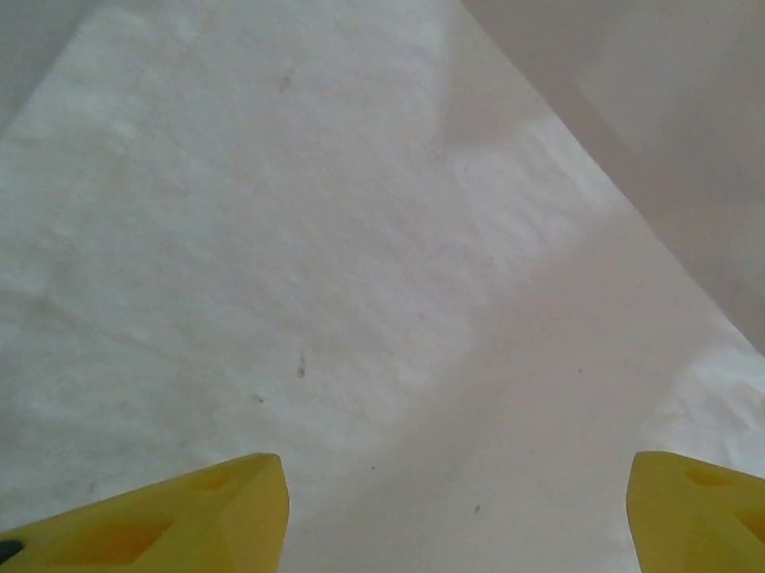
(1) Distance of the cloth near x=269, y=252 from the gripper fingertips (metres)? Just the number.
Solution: 0.087
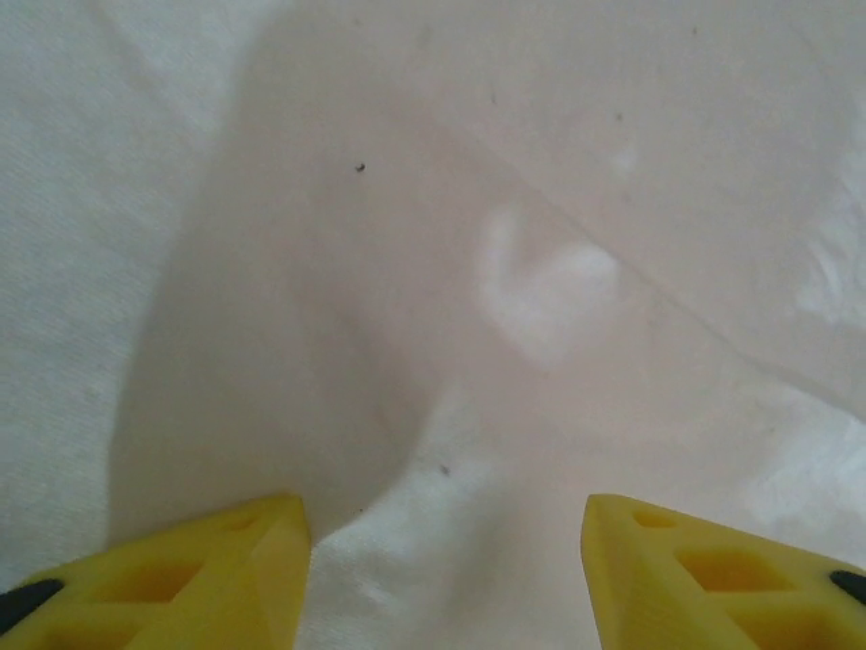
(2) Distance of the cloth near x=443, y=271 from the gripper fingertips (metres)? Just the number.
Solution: 0.049
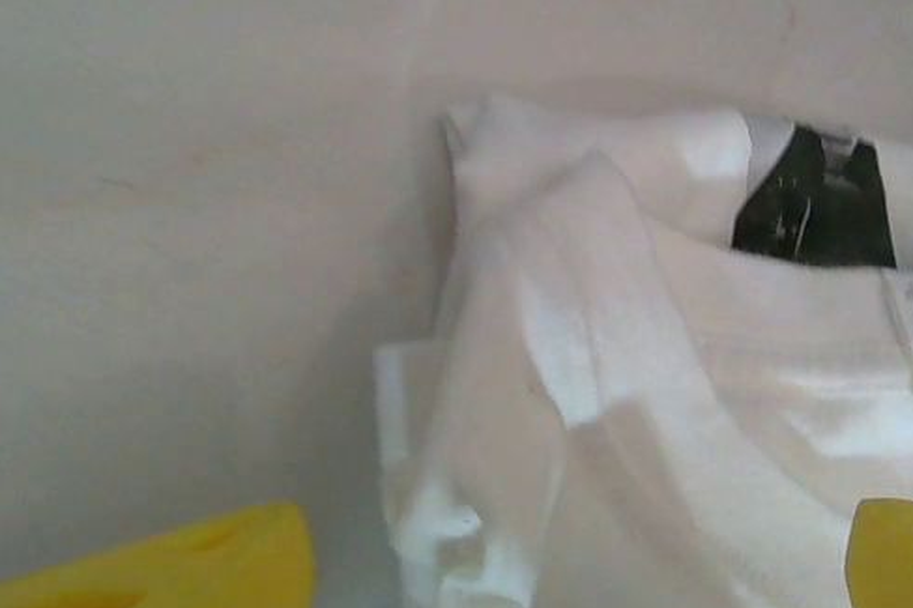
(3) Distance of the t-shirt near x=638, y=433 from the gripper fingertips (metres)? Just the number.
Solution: 0.035
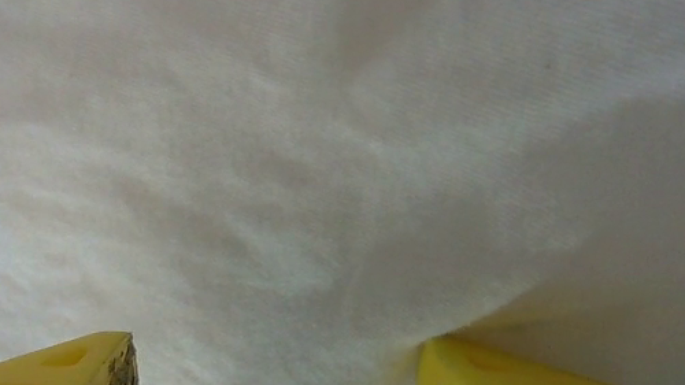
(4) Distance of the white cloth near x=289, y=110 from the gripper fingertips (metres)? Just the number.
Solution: 0.043
